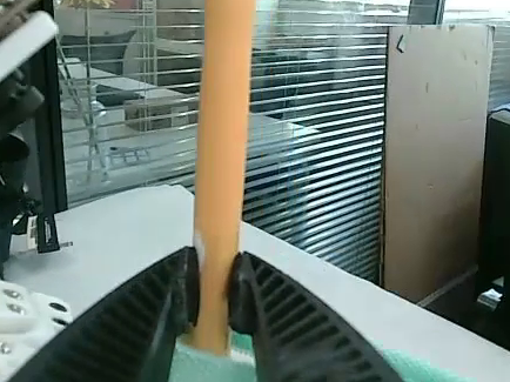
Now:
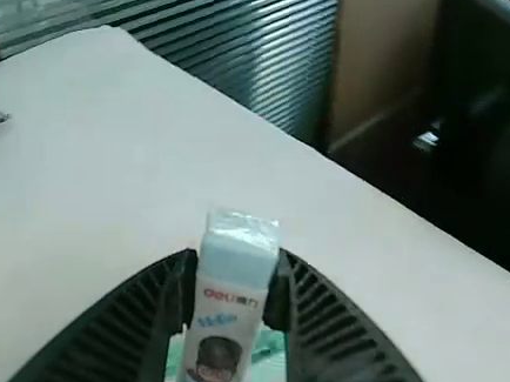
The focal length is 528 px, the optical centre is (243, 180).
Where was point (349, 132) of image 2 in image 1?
hidden
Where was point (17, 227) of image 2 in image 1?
hidden
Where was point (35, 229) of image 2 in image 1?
hidden
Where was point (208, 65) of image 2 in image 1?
hidden
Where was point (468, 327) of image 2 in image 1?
out of view
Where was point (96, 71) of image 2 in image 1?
[160, 218]
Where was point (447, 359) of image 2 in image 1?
out of view
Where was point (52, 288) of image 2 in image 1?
out of view
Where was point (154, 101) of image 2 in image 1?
hidden
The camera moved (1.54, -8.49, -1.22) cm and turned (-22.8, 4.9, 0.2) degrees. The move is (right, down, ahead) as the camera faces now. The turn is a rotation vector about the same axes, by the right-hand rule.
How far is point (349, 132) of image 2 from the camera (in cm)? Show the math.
Match in image 1: hidden, so can't triangulate
Depth by eye ≈ 144.2 cm
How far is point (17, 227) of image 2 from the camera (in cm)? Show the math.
Match in image 1: hidden, so can't triangulate
Depth by eye ≈ 47.4 cm
